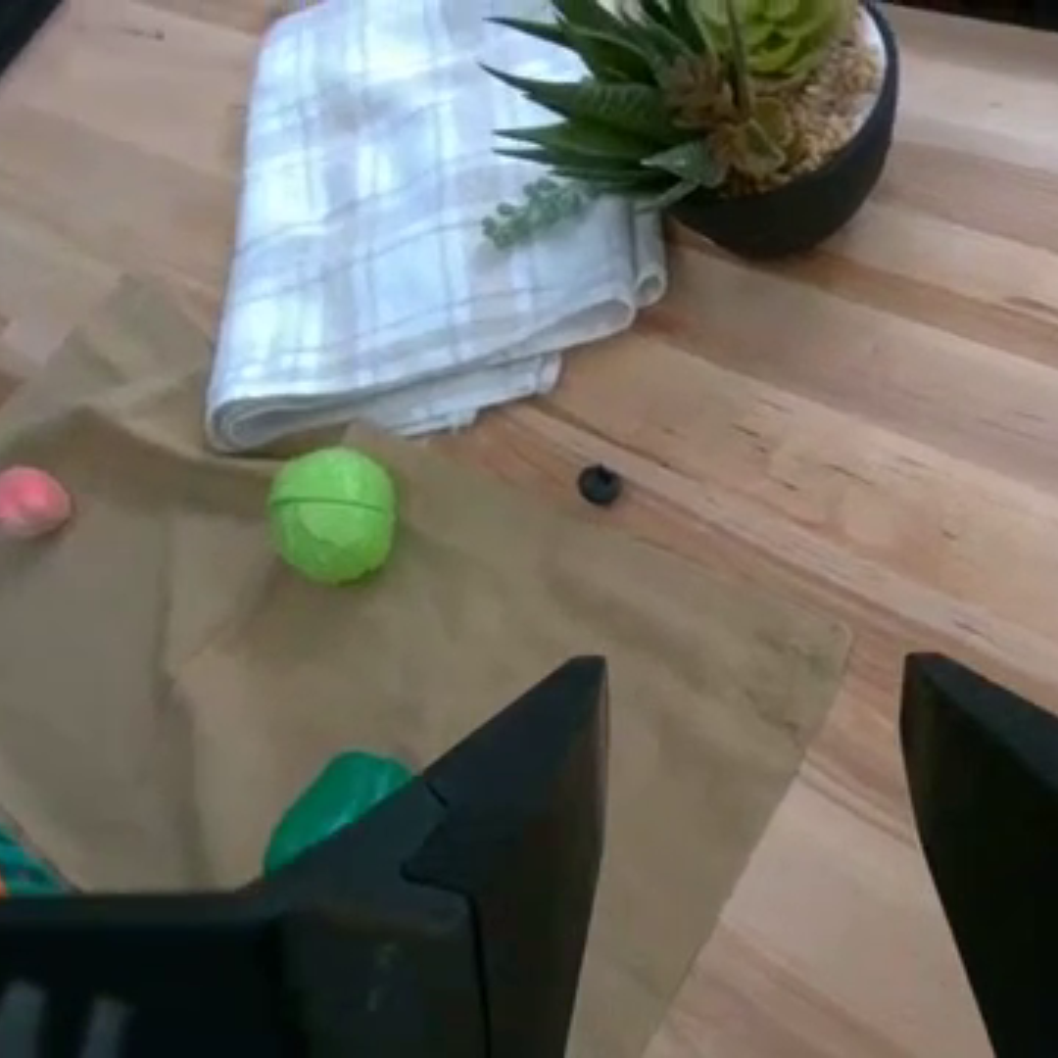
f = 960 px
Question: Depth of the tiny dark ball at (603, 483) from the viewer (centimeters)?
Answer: Approximately 36.6 cm.

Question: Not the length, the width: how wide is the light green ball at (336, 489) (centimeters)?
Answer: Approximately 4.7 cm.

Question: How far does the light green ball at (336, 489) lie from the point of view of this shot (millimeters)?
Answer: Approximately 361 mm.

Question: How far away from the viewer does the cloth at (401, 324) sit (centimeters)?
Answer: Approximately 40.1 cm.

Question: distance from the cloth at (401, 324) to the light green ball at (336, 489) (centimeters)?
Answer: Approximately 8.2 cm.

